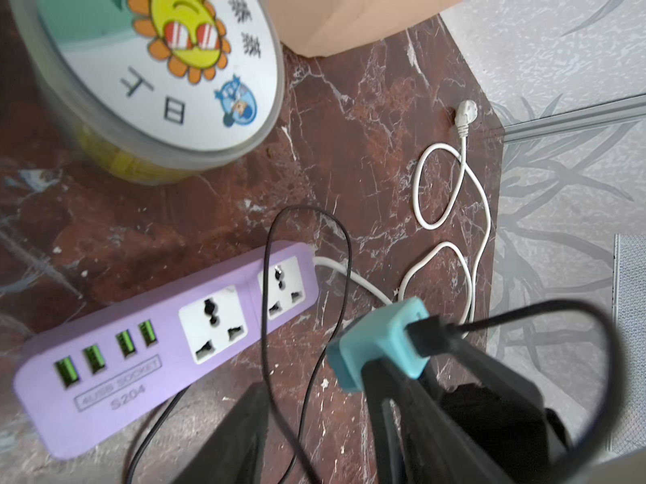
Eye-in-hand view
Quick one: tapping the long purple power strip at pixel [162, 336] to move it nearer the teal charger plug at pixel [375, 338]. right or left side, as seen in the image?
Left.
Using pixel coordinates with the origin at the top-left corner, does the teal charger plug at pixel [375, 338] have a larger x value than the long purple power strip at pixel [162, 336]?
Yes.
